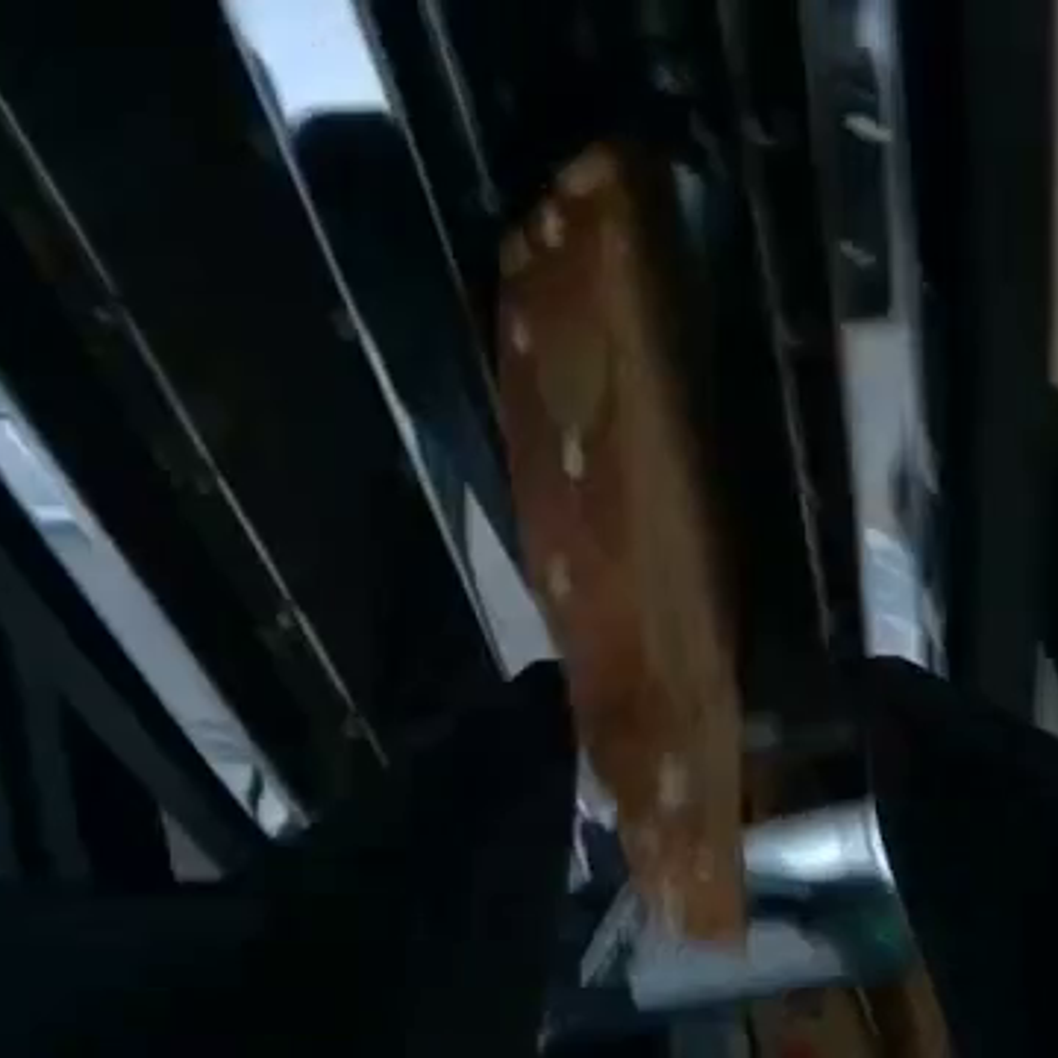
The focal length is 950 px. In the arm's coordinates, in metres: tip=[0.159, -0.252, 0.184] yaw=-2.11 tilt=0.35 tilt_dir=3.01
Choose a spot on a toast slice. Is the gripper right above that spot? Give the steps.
Toast slice: at (612, 501)
Where the gripper would land: (725, 673)
Error right in the picture ~ -0.012 m
Error up in the picture ~ 0.026 m
Picture right, in the arm's axes = (cos(yaw), sin(yaw)) = (cos(-2.11), sin(-2.11)) = (-0.513, -0.858)
Picture up, in the arm's axes = (-sin(yaw), cos(yaw)) = (0.858, -0.513)
Move = error right * picture right + error up * picture up = -0.012 * (-0.513, -0.858) + 0.026 * (0.858, -0.513) = (0.028, -0.003) m
Target = tip + move = (0.159, -0.252) + (0.028, -0.003) = (0.187, -0.255) m
Length of the move = sqrt(0.028**2 + (-0.003)**2) = 0.028 m
Lined up (within 0.02 m)? 0.028 >= 0.02, so no
